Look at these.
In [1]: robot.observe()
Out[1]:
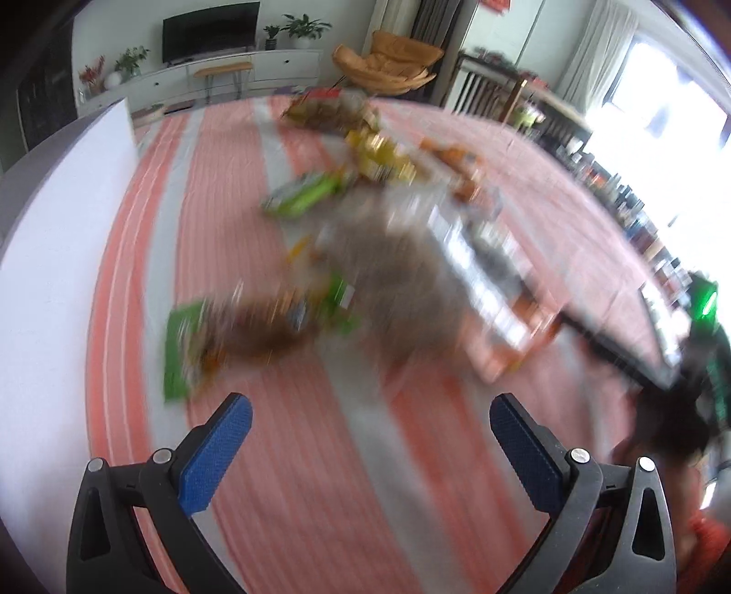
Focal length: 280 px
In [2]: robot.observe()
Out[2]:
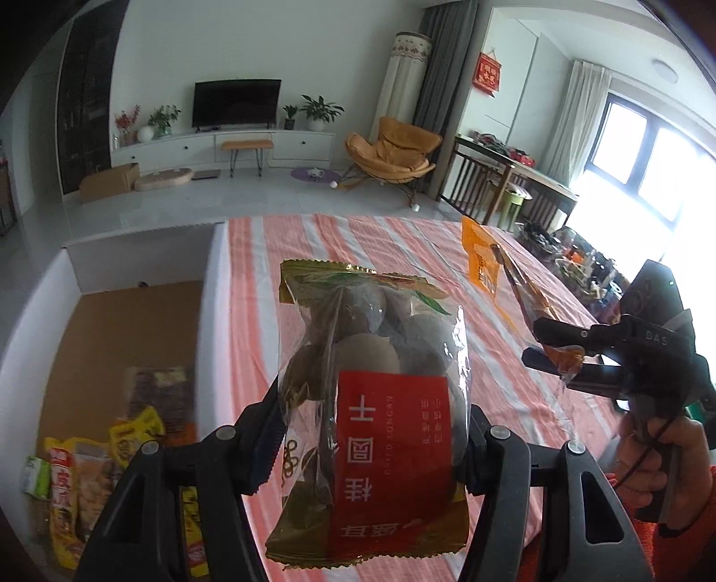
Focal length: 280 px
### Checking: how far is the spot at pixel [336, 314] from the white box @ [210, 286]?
0.218 metres

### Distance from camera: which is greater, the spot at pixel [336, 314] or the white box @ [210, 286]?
The white box @ [210, 286]

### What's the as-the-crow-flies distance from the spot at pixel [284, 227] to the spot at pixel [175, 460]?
0.553 metres

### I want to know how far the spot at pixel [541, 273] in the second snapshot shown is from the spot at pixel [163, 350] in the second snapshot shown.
0.903 metres

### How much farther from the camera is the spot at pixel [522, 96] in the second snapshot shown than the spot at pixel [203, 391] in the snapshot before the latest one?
1.820 metres

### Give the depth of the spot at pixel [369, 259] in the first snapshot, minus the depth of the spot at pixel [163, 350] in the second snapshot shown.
-0.111 metres

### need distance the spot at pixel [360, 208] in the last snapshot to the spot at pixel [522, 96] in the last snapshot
2.323 metres

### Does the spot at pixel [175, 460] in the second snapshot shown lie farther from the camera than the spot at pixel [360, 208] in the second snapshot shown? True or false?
False

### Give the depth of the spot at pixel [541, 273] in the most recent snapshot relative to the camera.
0.695 metres

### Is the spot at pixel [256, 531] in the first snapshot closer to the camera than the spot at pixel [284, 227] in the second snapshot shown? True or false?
True

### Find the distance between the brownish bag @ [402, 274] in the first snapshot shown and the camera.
0.159 metres

